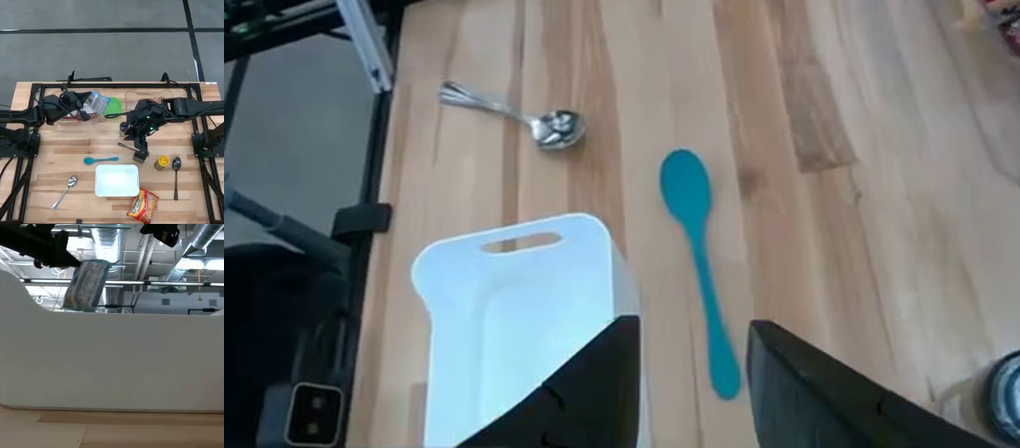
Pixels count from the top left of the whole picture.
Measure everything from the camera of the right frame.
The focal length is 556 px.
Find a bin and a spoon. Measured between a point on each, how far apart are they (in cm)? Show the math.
Bin: pixel (525, 339), depth ≈ 40.8 cm
Spoon: pixel (699, 279), depth ≈ 38.7 cm
Gap in the image plane ≈ 13.4 cm
Depth gap = 40.8 − 38.7 = 2.1 cm
Distance = √(gap in the image plane² + depth gap²) = √(13.4² + 2.1²) = 13.6 cm
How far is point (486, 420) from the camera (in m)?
0.393
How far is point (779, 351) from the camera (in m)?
0.087
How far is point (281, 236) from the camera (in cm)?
87.1
